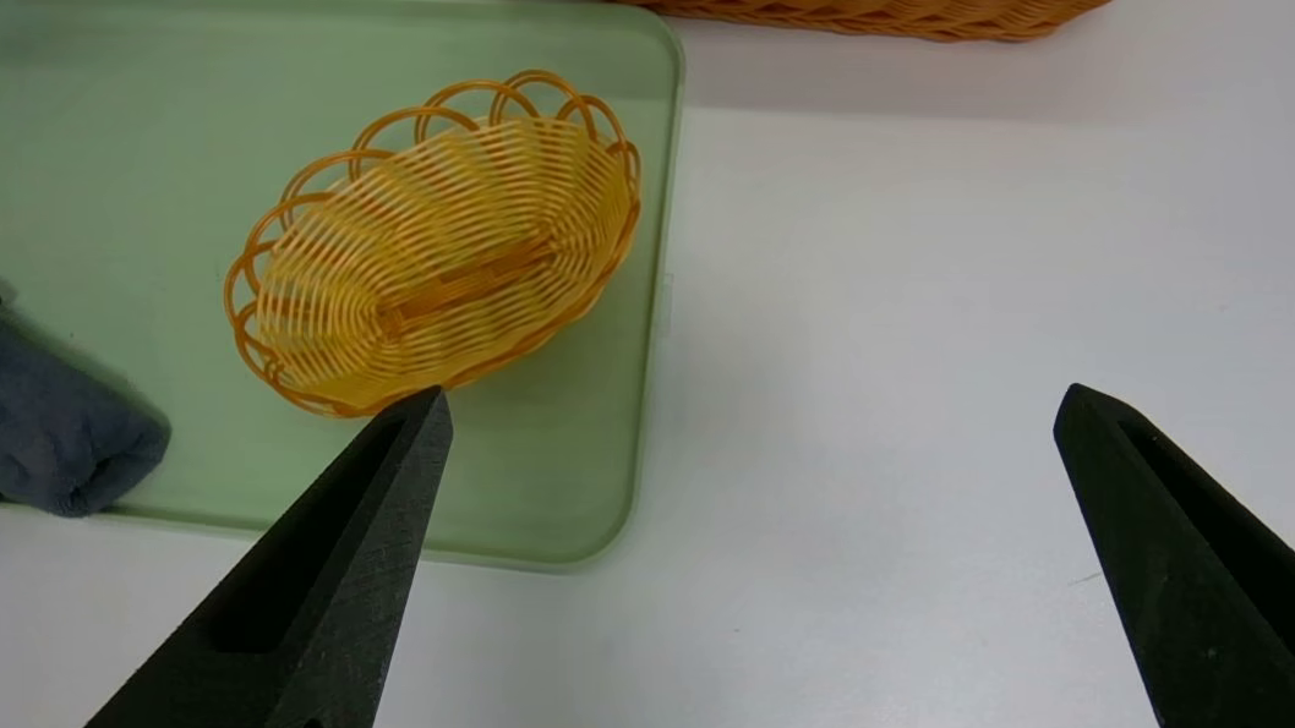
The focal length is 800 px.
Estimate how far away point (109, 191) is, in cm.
39.7
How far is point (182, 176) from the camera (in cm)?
39.5
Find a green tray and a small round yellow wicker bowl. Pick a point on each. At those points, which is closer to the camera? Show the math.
Green tray: pixel (134, 114), depth ≈ 40.2 cm
Small round yellow wicker bowl: pixel (433, 252), depth ≈ 36.0 cm
Compare the depths: 36.0 < 40.2
Closer to the camera: small round yellow wicker bowl
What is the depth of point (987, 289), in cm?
35.9
